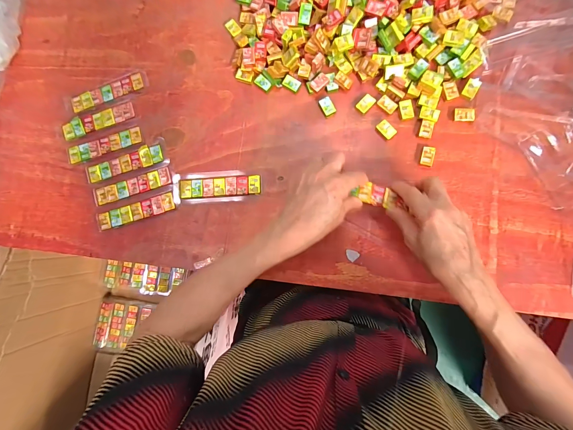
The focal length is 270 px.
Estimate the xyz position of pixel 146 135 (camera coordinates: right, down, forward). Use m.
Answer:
(-0.216, -0.123, 0.408)

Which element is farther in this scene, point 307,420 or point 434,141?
point 434,141

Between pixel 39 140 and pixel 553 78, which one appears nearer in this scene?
pixel 553 78

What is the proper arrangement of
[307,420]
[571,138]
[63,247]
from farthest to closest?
[63,247] → [571,138] → [307,420]

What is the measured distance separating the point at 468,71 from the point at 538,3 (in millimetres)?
119

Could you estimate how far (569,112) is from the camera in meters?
0.348

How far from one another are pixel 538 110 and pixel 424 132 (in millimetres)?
148

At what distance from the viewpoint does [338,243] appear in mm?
374

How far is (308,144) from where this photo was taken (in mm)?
387

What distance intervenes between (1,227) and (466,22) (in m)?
0.752

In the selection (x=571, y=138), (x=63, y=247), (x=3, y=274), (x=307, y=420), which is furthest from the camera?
(x=3, y=274)

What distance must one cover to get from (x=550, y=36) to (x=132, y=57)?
59.6 centimetres

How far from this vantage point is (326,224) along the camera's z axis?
28.5 centimetres

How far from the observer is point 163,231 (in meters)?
0.397

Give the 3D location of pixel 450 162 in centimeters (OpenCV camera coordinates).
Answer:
(22.8, -7.3, 37.0)

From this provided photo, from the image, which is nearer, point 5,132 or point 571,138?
point 571,138

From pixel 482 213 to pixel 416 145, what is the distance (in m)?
0.127

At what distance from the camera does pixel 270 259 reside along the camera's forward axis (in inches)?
11.18

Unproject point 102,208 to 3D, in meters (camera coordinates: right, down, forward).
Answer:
(-0.278, -0.009, 0.401)

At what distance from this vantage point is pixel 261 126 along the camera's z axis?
0.395m

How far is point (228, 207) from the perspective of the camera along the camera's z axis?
0.391 meters

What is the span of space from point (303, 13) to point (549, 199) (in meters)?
0.421

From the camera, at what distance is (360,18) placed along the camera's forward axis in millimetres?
364
